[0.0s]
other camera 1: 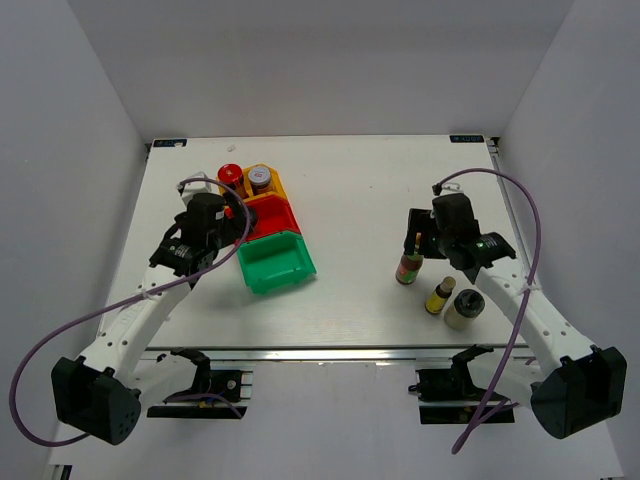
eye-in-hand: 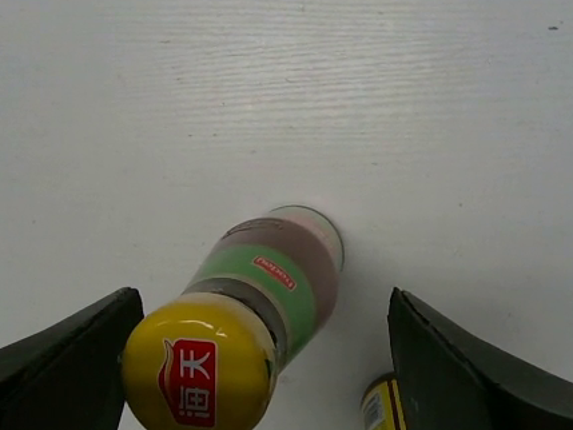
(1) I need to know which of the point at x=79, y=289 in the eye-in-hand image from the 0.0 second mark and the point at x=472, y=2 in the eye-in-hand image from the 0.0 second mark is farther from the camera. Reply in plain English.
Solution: It would be the point at x=79, y=289 in the eye-in-hand image from the 0.0 second mark.
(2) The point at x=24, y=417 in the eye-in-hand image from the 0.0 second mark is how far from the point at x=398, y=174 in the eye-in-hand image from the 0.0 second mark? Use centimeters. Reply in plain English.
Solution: Straight line: 23.1 cm.
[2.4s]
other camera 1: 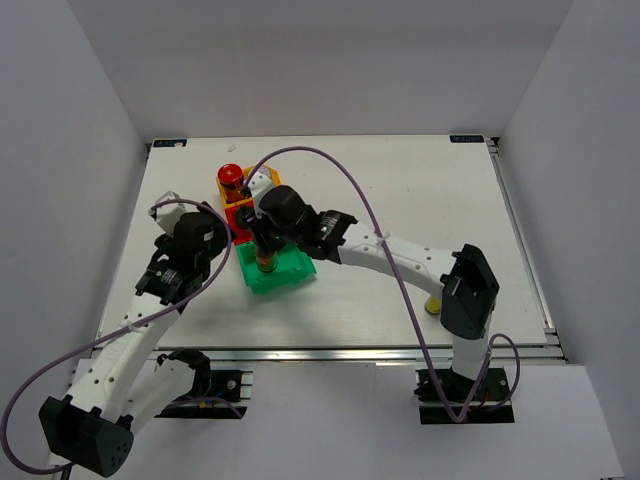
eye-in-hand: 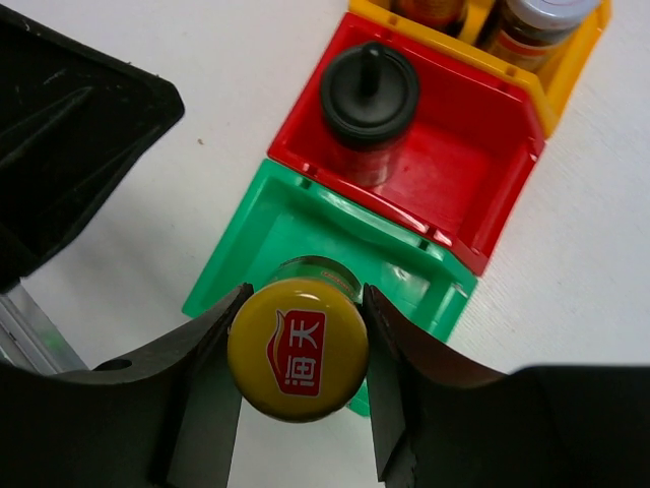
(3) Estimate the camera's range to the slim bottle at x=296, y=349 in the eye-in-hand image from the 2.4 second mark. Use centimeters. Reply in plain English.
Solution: Maybe 9.5 cm.
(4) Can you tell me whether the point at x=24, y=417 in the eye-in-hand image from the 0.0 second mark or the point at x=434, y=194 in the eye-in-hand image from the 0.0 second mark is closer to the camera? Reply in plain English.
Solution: Closer: the point at x=24, y=417 in the eye-in-hand image from the 0.0 second mark
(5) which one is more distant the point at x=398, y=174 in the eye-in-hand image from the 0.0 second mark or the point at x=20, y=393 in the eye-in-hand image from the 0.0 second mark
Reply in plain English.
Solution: The point at x=398, y=174 in the eye-in-hand image from the 0.0 second mark is further.
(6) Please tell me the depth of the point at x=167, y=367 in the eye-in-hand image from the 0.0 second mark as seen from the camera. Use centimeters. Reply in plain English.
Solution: It's 10.6 cm away.
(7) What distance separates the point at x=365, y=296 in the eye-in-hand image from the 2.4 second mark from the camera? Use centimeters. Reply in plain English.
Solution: About 13.0 cm from the camera.
